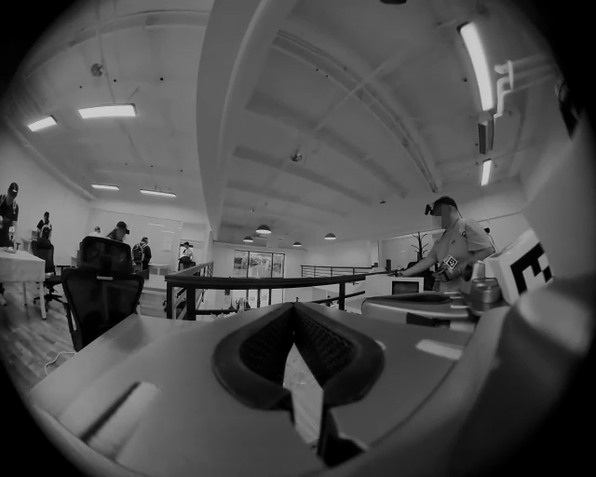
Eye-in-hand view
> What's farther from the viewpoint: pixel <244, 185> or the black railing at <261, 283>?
pixel <244, 185>
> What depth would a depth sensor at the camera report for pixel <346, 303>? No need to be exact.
about 1.5 metres
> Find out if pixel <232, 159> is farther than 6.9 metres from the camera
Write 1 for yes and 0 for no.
0
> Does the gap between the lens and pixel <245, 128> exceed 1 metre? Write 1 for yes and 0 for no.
1
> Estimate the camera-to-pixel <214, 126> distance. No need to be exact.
about 0.9 metres
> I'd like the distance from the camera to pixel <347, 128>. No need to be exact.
about 2.3 metres
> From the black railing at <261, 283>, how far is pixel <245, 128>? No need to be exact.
about 3.1 metres
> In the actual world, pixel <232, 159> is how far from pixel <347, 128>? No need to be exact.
about 2.9 metres
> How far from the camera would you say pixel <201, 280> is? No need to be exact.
about 0.8 metres
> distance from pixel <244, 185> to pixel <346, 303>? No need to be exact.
about 4.6 metres
